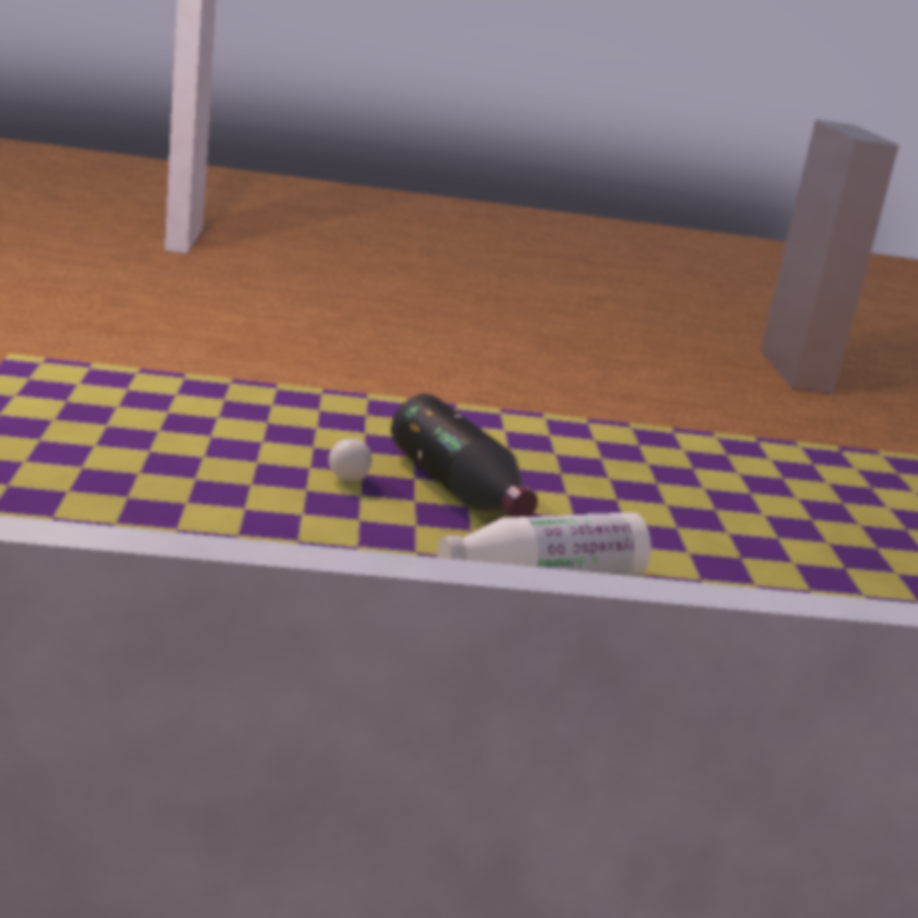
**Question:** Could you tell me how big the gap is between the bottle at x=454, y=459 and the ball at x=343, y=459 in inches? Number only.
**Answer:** 1.7

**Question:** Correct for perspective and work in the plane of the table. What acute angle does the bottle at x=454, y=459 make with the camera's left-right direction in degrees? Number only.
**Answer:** 59

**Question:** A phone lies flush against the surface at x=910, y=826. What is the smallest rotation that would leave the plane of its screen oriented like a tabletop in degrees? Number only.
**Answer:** 90

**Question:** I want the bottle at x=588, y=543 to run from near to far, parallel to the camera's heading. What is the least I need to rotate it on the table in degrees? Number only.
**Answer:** 67

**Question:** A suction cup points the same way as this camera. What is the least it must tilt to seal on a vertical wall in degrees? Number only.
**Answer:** 23

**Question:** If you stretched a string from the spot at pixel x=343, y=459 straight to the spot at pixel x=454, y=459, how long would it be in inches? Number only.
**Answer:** 4.0

